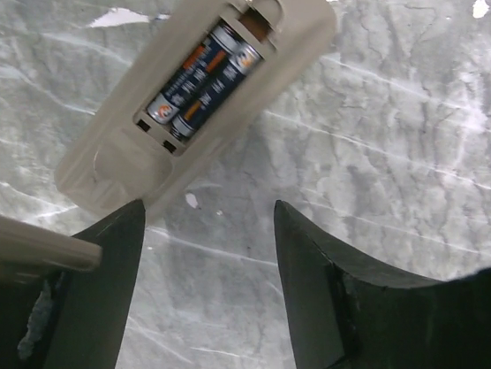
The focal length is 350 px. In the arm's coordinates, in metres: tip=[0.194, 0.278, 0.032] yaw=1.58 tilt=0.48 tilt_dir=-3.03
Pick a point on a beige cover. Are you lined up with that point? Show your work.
Beige cover: at (117, 164)
Where the gripper would land: (211, 187)
Gap right in the image ≈ -0.036 m
Gap up in the image ≈ 0.020 m
Image right, in the arm's axes = (cos(yaw), sin(yaw)) = (cos(1.58), sin(1.58)) = (-0.009, 1.000)
Image up, in the arm's axes = (-sin(yaw), cos(yaw)) = (-1.000, -0.009)
Move = gap right * image right + gap up * image up = -0.036 * (-0.009, 1.000) + 0.020 * (-1.000, -0.009) = (-0.020, -0.036) m
New position = tip + move = (0.194, 0.278) + (-0.020, -0.036) = (0.174, 0.242) m
Length of the move = sqrt((-0.020)^2 + (-0.036)^2) = 0.041 m
Lined up (within 0.02 m)? 0.041 >= 0.02, so no
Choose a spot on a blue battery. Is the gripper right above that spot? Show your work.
Blue battery: at (222, 86)
Where the gripper would land: (211, 187)
Gap right in the image ≈ 0.006 m
Gap up in the image ≈ 0.052 m
Image right, in the arm's axes = (cos(yaw), sin(yaw)) = (cos(1.58), sin(1.58)) = (-0.009, 1.000)
Image up, in the arm's axes = (-sin(yaw), cos(yaw)) = (-1.000, -0.009)
Move = gap right * image right + gap up * image up = 0.006 * (-0.009, 1.000) + 0.052 * (-1.000, -0.009) = (-0.052, 0.006) m
New position = tip + move = (0.194, 0.278) + (-0.052, 0.006) = (0.142, 0.284) m
Length of the move = sqrt((-0.052)^2 + 0.006^2) = 0.052 m
Lined up (within 0.02 m)? 0.052 >= 0.02, so no
